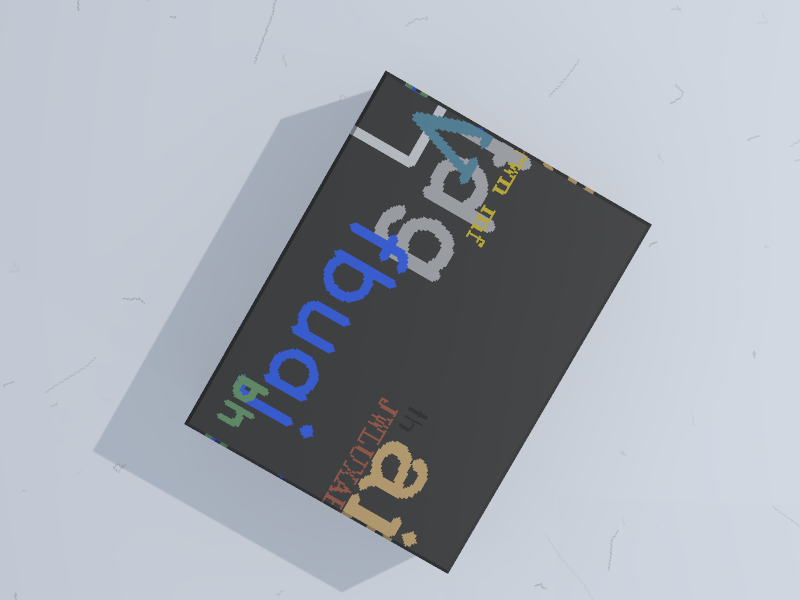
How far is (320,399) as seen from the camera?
0.897 ft

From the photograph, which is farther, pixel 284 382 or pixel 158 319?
pixel 158 319

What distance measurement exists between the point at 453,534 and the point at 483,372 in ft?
0.111

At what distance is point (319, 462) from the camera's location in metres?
0.274

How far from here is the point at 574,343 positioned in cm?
27.3

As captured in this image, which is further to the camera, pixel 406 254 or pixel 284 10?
pixel 284 10

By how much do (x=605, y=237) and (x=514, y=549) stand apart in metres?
0.078

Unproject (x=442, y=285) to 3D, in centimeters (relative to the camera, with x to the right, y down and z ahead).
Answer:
(0.9, -0.3, 27.2)

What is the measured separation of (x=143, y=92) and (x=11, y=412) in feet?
0.255

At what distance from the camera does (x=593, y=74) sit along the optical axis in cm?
29.9

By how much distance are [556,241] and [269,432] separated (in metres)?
0.070

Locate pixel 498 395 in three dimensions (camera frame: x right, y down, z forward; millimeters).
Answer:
(20, 19, 273)

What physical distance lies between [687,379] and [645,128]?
0.187 feet

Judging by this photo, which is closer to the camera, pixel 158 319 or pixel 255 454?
pixel 255 454

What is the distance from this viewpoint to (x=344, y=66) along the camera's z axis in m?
0.299

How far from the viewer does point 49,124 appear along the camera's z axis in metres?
0.299

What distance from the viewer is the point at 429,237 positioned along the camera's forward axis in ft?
0.892

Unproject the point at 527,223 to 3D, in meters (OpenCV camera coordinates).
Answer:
(0.026, -0.015, 0.272)

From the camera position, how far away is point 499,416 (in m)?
0.274

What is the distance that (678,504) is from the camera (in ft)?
0.997
